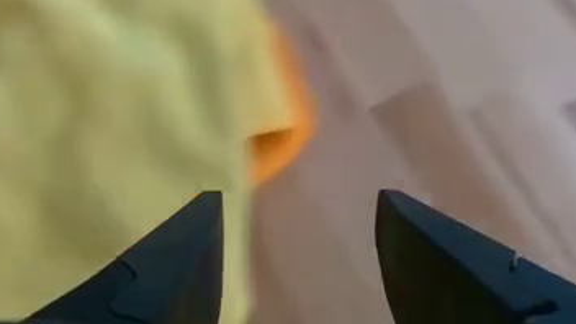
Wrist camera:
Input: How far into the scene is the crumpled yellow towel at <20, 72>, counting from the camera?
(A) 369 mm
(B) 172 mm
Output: B
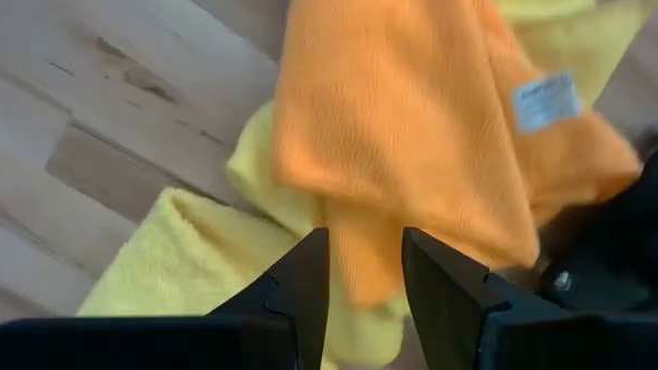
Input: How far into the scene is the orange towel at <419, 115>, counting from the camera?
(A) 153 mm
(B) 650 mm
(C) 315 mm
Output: A
